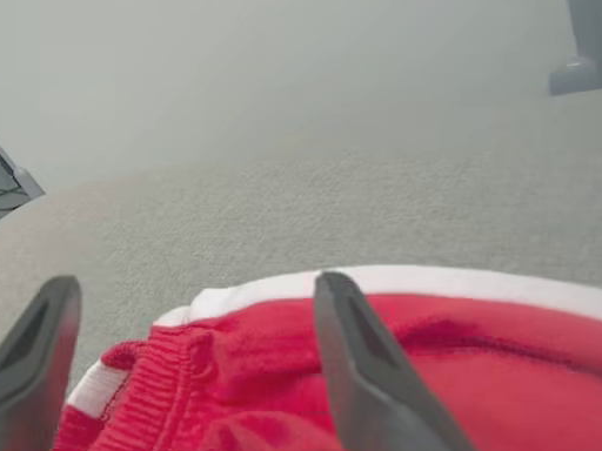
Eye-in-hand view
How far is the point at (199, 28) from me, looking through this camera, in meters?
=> 0.692 meters
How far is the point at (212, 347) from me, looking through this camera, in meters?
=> 0.155 meters
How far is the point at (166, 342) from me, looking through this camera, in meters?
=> 0.166 meters
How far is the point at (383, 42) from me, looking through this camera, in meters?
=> 0.614 meters
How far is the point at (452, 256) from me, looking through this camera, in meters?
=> 0.234 meters
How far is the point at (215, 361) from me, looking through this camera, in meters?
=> 0.155 meters
